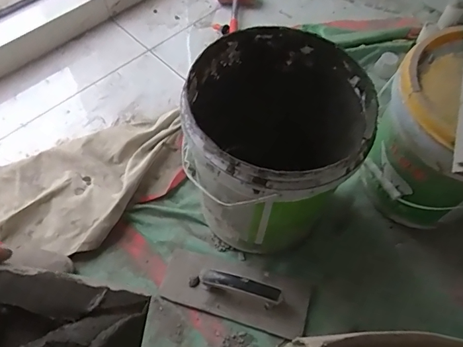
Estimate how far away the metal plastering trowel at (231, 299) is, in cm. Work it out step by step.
Edges: (166, 269), (307, 314)
True span ≈ 29.3 cm
Span in the image = sqrt((307 - 166)^2 + (314 - 269)^2) = 148 px
Focal length ≈ 430 px
Distance from the camera = focal length * true span / span in the image = 430 * 29.3 / 148 = 85.1 cm
